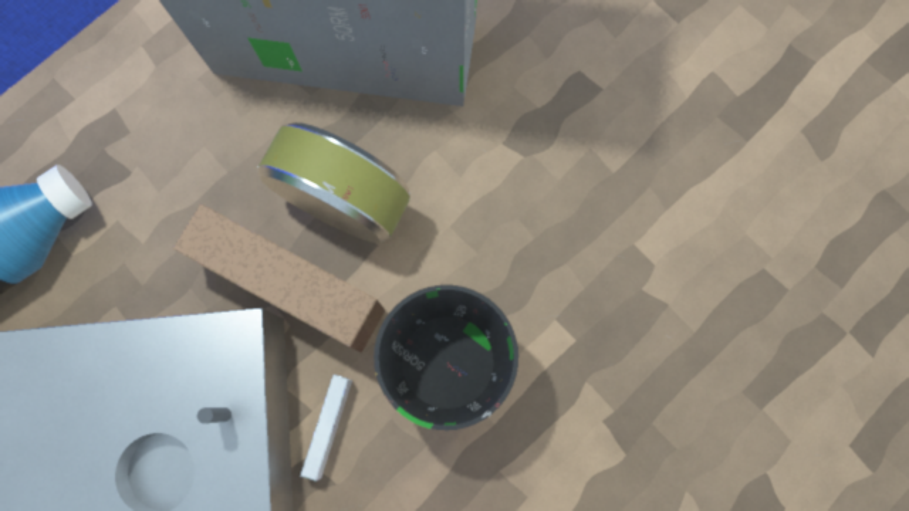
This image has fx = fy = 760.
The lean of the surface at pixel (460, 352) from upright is 90 degrees.
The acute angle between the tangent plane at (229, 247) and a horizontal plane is 0 degrees.
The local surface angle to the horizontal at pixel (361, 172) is 28 degrees.
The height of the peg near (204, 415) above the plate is 3 centimetres.
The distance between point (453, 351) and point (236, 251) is 14 centimetres.
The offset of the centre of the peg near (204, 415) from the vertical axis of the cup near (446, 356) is 12 centimetres.
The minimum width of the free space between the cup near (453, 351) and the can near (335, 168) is 4 centimetres.
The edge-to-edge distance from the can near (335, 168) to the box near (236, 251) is 3 centimetres.
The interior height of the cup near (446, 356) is 6 centimetres.
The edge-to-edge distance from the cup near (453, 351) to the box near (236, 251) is 1 centimetre.
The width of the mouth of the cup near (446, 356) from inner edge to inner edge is 7 centimetres.
